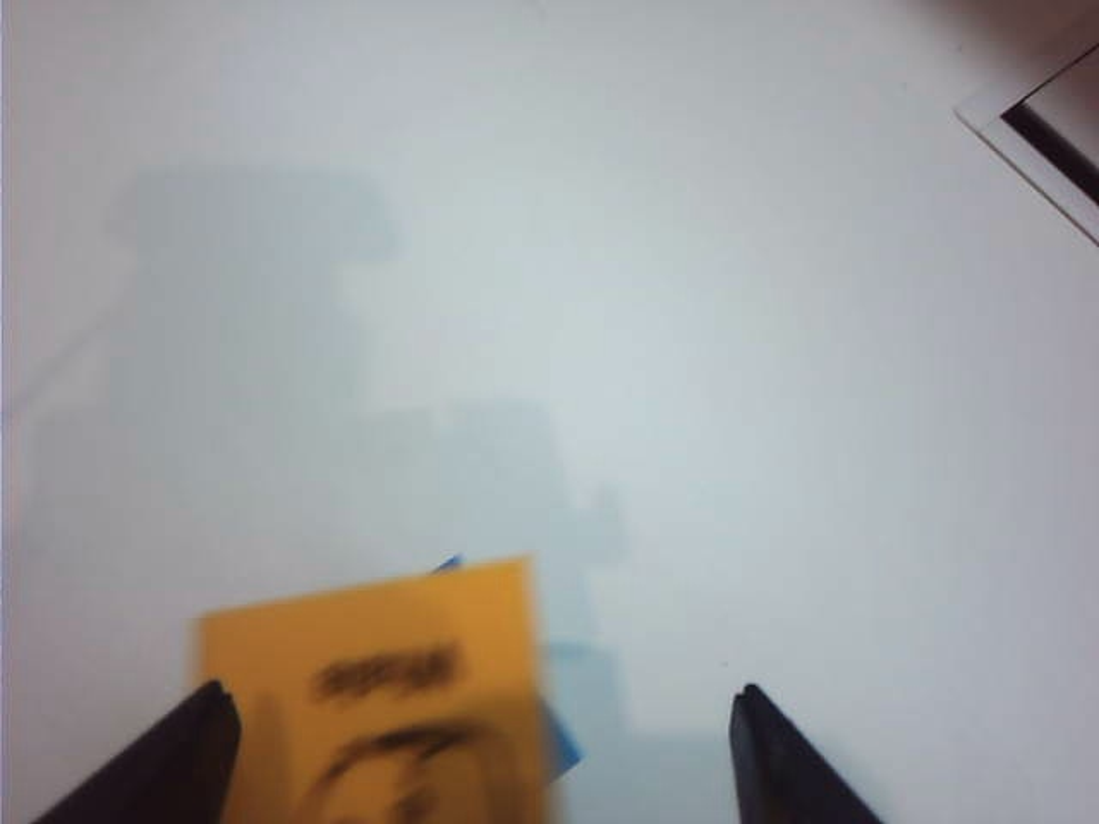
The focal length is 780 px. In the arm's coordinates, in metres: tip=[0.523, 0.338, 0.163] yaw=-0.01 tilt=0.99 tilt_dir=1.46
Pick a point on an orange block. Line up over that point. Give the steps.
Orange block: pixel (387, 696)
Where the gripper would land: (475, 721)
Error right in the picture ~ -0.013 m
Error up in the picture ~ 0.003 m
Picture right, in the arm's axes = (cos(yaw), sin(yaw)) = (cos(-0.01), sin(-0.01)) = (1.000, -0.010)
Picture up, in the arm's axes = (-sin(yaw), cos(yaw)) = (0.010, 1.000)
Move = error right * picture right + error up * picture up = -0.013 * (1.000, -0.010) + 0.003 * (0.010, 1.000) = (-0.013, 0.003) m
Target = tip + move = (0.523, 0.338) + (-0.013, 0.003) = (0.510, 0.341) m
Length of the move = sqrt((-0.013)**2 + 0.003**2) = 0.013 m
Lined up already (within 0.02 m)? 0.013 < 0.02, so yes
